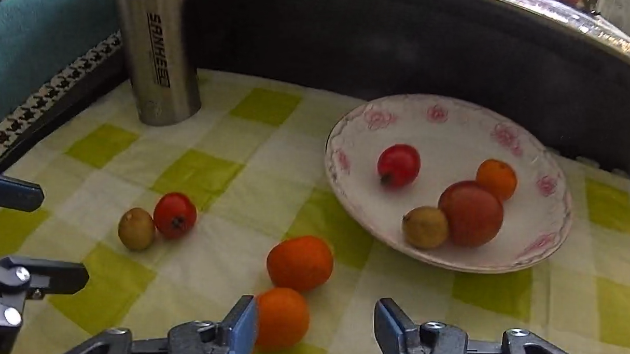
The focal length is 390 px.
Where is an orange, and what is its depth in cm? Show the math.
Position in the image: (281, 308)
Opposite edges: (282, 349), (283, 288)
Apparent span = sqrt((283 - 282)^2 + (349 - 288)^2) = 61 px
True span: about 3.1 cm
Depth = focal length * true span / apparent span = 390 * 3.1 / 61 = 19.8 cm
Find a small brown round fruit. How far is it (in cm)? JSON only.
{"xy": [137, 228], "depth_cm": 21.8}
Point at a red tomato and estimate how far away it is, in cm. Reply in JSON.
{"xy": [175, 214], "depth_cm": 22.5}
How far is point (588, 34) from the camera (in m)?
0.229
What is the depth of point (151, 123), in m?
0.325
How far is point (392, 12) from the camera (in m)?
0.289
